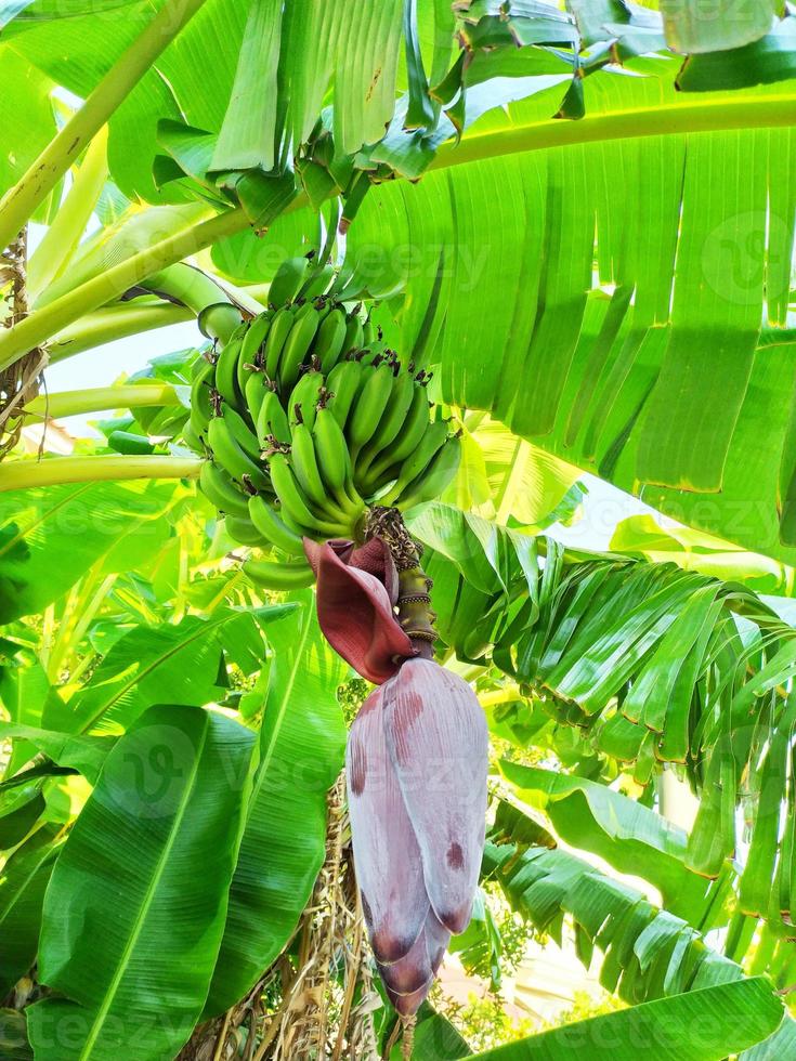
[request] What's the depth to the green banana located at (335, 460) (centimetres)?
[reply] It's 129 cm away.
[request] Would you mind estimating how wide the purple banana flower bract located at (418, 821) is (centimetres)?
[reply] It's about 10 cm across.
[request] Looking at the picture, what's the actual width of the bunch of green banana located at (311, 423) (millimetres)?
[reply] My estimate is 267 mm.
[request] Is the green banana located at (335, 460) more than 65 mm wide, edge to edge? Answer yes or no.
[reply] no
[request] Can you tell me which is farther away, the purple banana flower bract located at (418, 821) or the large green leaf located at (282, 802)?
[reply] The large green leaf, I'd say.
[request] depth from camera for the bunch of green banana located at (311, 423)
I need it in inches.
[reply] That's 51 in.
